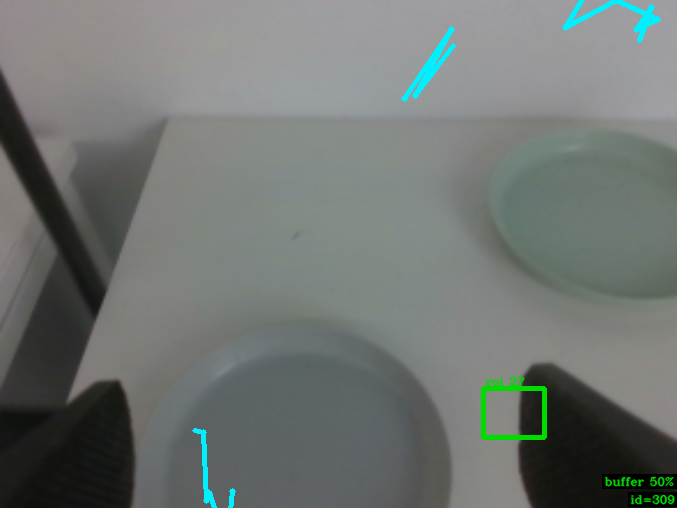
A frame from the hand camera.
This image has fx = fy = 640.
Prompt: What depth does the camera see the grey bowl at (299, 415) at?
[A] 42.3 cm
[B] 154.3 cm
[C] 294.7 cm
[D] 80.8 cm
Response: [A] 42.3 cm

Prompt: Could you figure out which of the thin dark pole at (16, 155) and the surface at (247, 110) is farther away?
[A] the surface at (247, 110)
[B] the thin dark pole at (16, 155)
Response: [A] the surface at (247, 110)

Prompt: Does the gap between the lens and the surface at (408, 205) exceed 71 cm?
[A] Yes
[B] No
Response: [B] No

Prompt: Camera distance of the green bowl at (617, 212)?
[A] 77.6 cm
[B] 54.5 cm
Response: [B] 54.5 cm

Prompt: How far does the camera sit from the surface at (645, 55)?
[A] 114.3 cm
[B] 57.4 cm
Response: [B] 57.4 cm

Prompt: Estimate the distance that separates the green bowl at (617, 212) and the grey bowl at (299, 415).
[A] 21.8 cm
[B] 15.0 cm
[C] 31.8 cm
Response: [C] 31.8 cm

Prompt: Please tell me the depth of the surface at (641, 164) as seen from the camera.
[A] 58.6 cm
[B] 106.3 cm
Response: [A] 58.6 cm

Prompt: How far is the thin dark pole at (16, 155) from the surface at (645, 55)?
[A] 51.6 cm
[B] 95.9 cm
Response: [A] 51.6 cm

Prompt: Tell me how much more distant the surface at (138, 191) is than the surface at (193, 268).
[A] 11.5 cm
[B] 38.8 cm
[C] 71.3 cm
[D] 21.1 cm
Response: [D] 21.1 cm

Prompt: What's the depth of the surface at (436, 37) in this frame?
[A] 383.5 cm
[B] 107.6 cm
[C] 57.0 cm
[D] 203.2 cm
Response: [C] 57.0 cm

